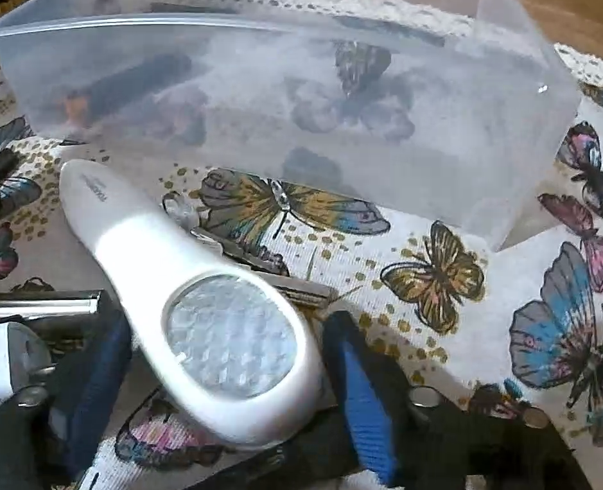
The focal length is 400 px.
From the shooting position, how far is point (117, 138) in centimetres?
17.2

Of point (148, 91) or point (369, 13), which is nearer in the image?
point (148, 91)

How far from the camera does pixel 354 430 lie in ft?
0.273

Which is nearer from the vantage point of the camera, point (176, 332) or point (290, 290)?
point (176, 332)

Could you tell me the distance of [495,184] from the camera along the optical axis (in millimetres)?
134

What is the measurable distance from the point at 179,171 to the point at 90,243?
59 millimetres

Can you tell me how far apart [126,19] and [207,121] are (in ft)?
0.173

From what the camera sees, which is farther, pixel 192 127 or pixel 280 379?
pixel 192 127

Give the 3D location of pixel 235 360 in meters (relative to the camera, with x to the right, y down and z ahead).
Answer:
(-0.015, 0.028, 0.093)

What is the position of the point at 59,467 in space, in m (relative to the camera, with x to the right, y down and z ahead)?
(-0.041, 0.041, 0.053)

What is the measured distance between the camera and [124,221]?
12.2cm

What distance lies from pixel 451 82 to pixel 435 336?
8.2 centimetres

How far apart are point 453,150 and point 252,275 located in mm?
81

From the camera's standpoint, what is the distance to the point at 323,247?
0.487 ft

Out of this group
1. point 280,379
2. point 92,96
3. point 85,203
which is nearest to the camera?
point 280,379

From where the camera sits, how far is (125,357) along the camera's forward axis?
93 mm

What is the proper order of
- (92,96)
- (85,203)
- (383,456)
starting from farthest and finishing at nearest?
(92,96) → (85,203) → (383,456)

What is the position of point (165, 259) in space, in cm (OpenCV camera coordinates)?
(-3.9, 0.4, 10.9)

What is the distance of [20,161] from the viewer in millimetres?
174

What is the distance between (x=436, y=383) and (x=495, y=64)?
0.324 ft

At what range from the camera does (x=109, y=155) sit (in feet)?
0.576

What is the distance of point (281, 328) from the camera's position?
99mm
